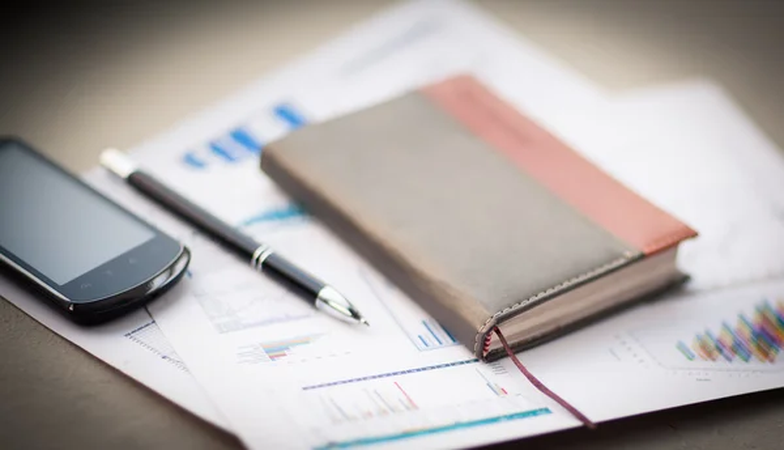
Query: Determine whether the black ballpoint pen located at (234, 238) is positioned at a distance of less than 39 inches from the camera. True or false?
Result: true
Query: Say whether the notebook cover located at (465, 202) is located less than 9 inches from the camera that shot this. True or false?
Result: false
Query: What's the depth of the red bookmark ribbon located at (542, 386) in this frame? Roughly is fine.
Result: 19 inches
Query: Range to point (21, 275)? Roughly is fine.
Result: 20 inches
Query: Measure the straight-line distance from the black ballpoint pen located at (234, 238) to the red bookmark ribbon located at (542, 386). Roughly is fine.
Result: 5 inches
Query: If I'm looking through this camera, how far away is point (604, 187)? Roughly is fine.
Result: 22 inches
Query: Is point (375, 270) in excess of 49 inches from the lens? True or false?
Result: false
